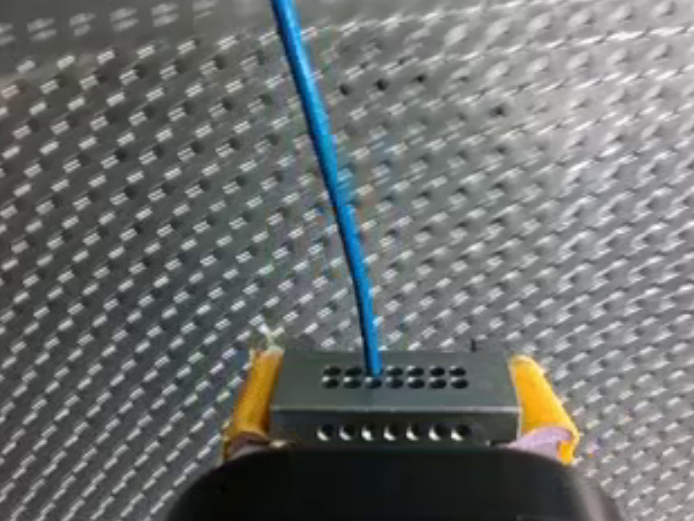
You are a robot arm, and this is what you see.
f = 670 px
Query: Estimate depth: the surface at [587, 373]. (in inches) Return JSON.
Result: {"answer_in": 16.2}
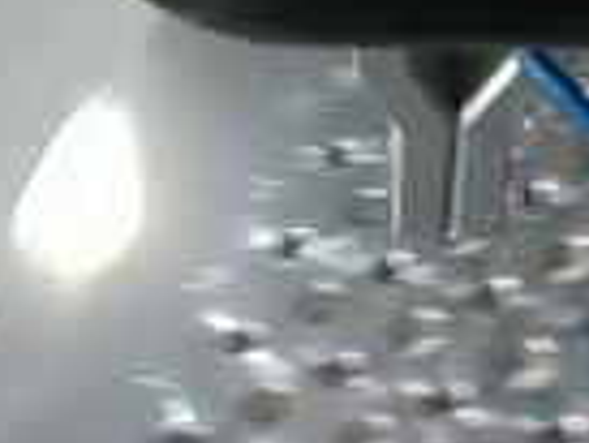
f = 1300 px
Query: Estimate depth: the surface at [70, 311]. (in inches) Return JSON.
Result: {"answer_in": 9.8}
